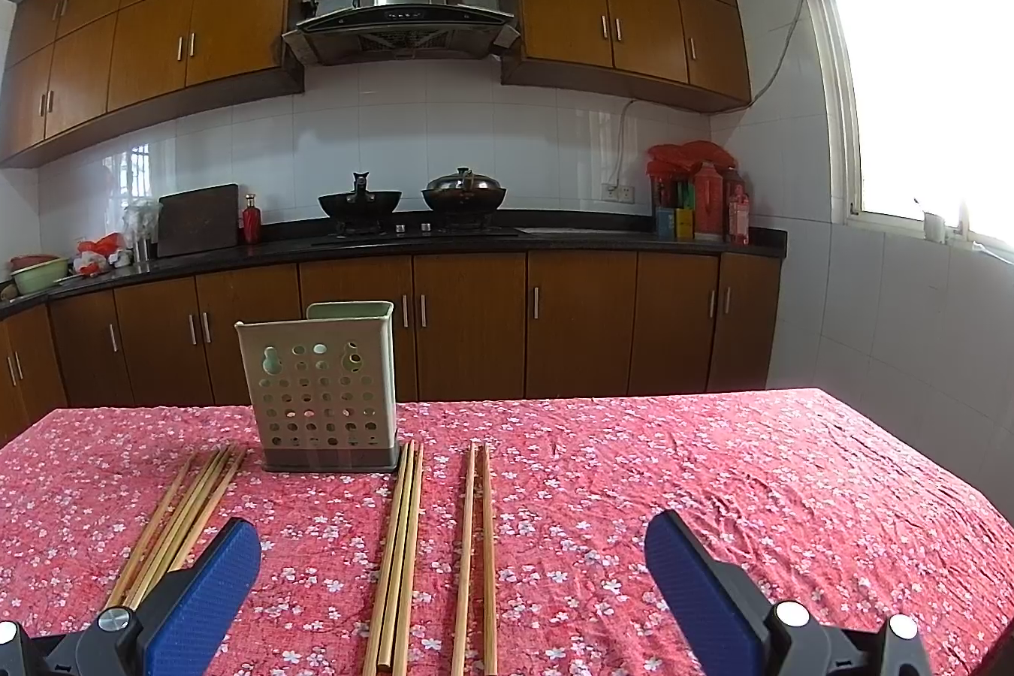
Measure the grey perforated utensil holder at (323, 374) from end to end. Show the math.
Physical span ≈ 15.5 cm
Edge pixels: (313, 304), (320, 471)
Apparent span = √((320 - 313)² + (471 - 304)²) = 167 px
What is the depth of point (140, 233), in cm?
170.5
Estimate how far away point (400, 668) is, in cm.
21.1
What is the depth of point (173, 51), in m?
1.228
